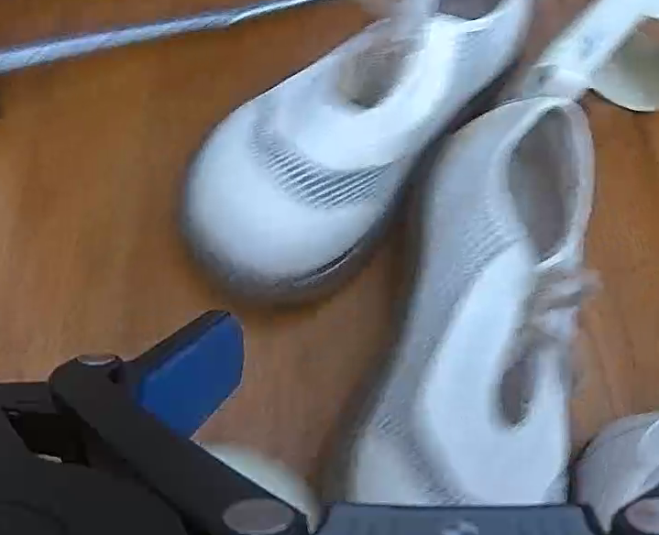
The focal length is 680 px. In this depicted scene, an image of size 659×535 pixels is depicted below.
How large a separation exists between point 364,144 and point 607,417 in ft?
0.621

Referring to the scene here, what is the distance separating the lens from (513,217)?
0.278 meters

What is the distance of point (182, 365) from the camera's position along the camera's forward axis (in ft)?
0.375

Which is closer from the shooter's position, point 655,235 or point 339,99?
point 339,99

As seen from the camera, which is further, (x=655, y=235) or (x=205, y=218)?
(x=655, y=235)

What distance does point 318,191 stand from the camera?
298 millimetres

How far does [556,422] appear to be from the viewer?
0.873ft

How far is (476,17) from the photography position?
33.5 cm

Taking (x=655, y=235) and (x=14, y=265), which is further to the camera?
(x=655, y=235)

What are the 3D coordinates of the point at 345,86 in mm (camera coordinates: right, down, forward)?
(6, -83, 310)

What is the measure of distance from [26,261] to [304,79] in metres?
0.162

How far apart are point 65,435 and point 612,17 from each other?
364mm

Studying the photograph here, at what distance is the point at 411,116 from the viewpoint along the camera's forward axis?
0.997ft

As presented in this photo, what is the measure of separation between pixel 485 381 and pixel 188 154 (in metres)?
0.197

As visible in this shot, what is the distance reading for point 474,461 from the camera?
244 mm

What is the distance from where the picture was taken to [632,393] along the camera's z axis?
0.342m

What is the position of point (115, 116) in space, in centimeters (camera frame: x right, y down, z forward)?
(-11.9, -7.8, 35.7)

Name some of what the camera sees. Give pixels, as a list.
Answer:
- white slide sandal (642, 32)
